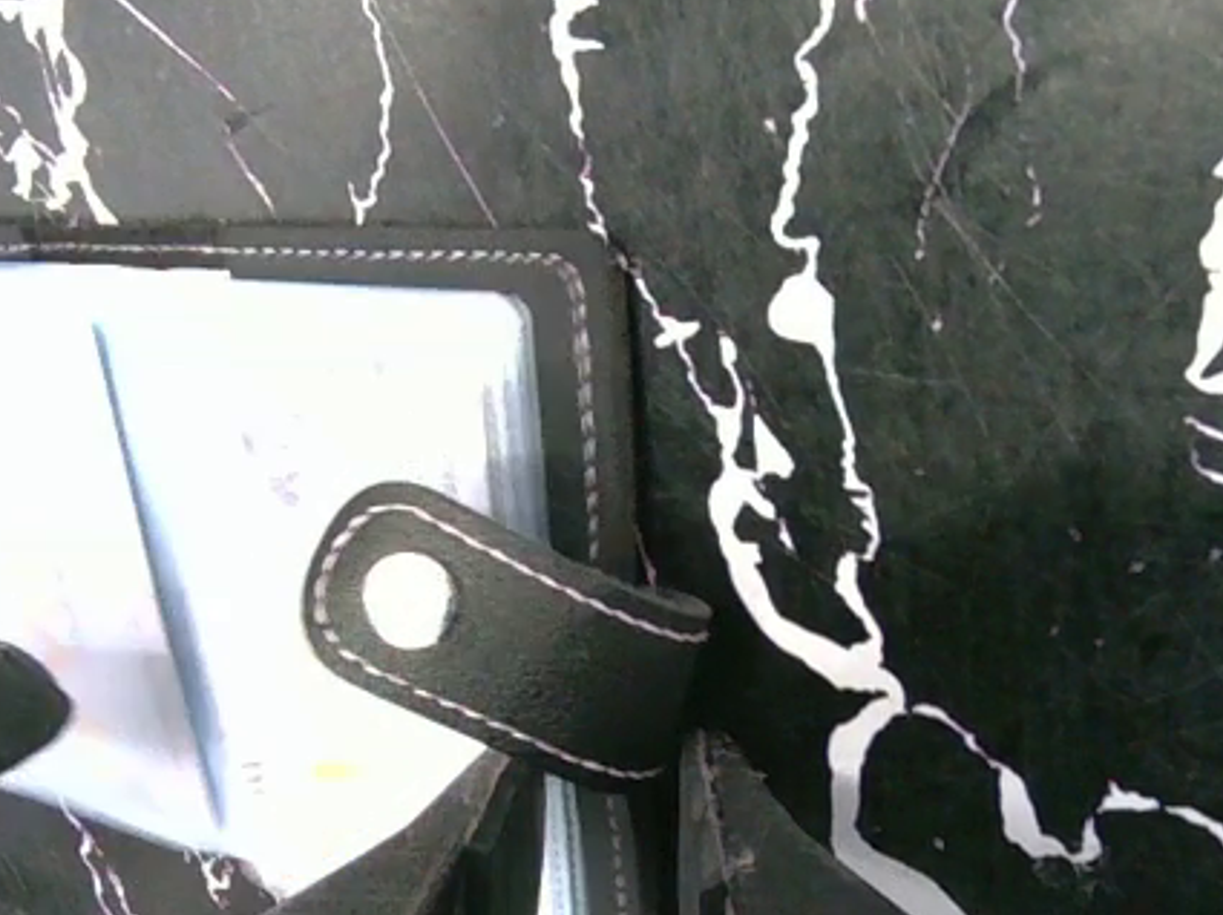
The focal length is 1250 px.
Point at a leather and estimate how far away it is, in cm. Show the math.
Pixel: (553, 671)
Edges: (314, 558), (681, 710)
Size in pixels = √((681 − 314)² + (710 − 558)²) = 397 px
Actual size ≈ 4.1 cm
Depth = focal length × actual size / size in pixels = 1250 × 4.1 / 397 = 12.9 cm
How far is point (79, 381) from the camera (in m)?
0.17
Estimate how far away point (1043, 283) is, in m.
0.11
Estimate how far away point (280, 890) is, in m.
0.19
